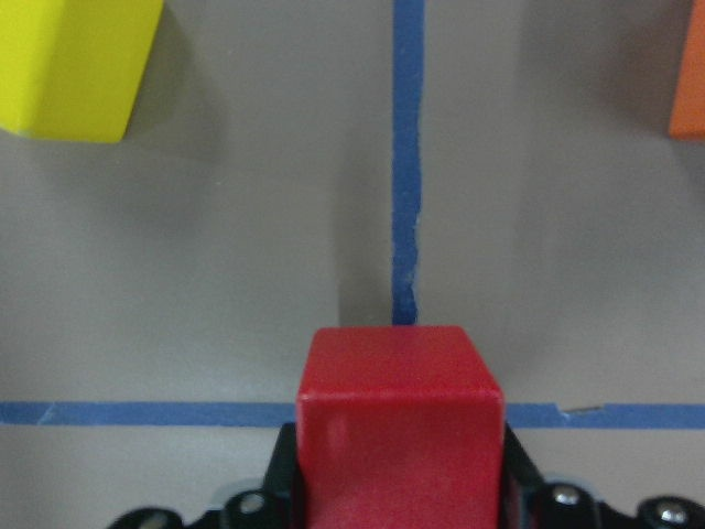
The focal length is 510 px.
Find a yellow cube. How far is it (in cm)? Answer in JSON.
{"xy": [74, 55], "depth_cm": 13.1}
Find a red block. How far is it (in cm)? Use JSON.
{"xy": [400, 405], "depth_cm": 12.5}
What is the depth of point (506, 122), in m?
0.168
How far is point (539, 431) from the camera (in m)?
0.189
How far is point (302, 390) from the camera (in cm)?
12.9
